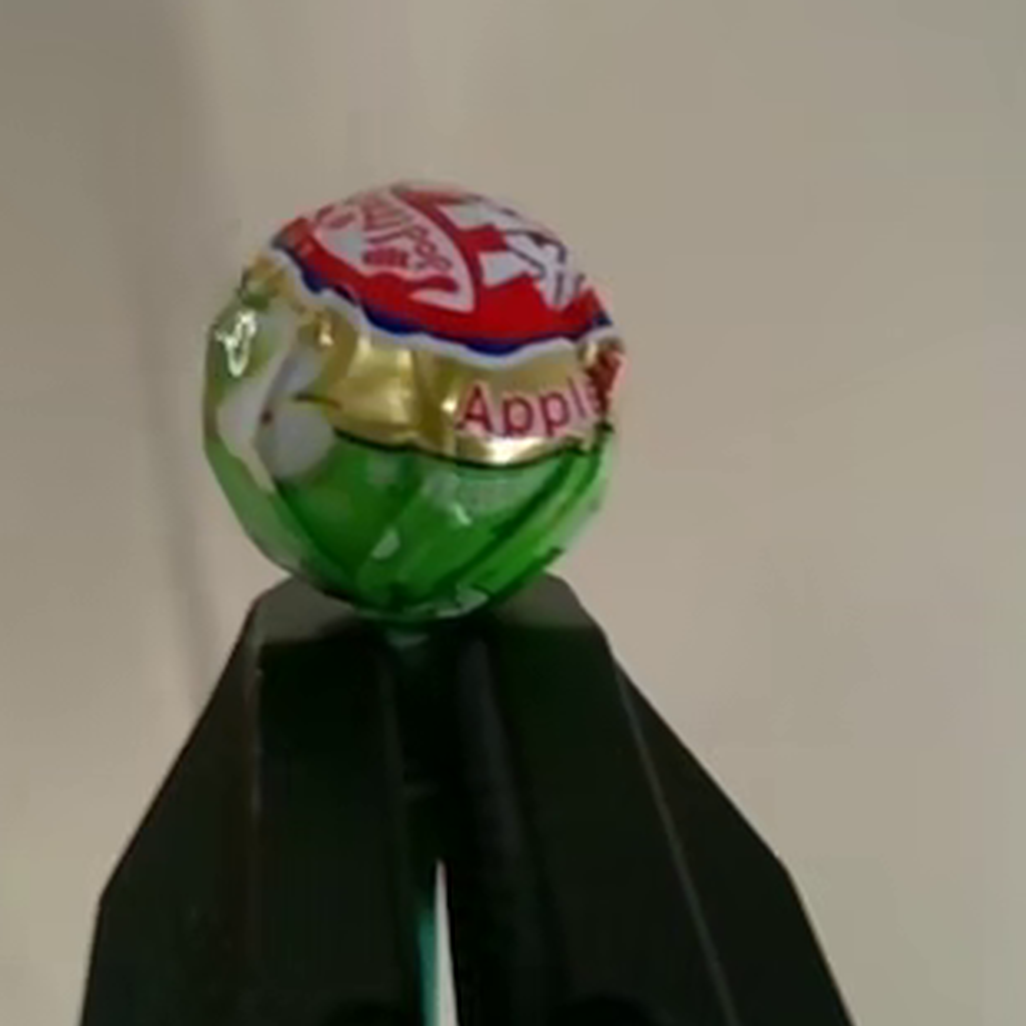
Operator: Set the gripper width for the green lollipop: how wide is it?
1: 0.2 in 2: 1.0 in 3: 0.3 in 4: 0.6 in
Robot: 2
